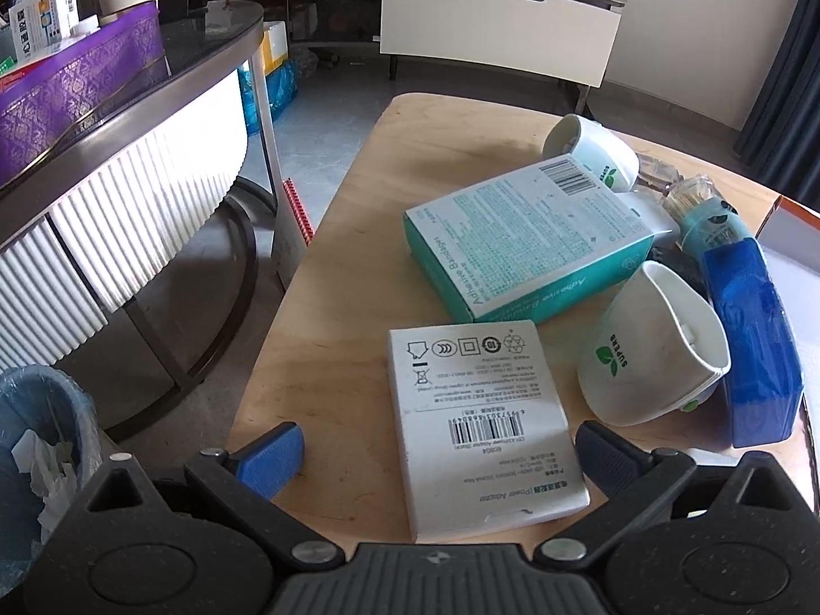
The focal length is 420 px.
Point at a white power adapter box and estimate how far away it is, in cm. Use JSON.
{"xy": [481, 429], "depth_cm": 13.7}
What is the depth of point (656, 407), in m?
0.141
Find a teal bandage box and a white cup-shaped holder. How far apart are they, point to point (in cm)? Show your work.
Teal bandage box: pixel (528, 240), depth ~ 17.8 cm
White cup-shaped holder: pixel (649, 348), depth ~ 13.4 cm
Gap in the image plane ~ 5.7 cm
Depth gap = 17.8 - 13.4 = 4.4 cm
Total distance = sqrt(gap in the image plane**2 + depth gap**2) = sqrt(5.7**2 + 4.4**2) = 7.2 cm
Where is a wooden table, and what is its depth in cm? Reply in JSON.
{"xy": [329, 305], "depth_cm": 19.9}
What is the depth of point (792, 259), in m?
0.260
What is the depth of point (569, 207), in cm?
18.5
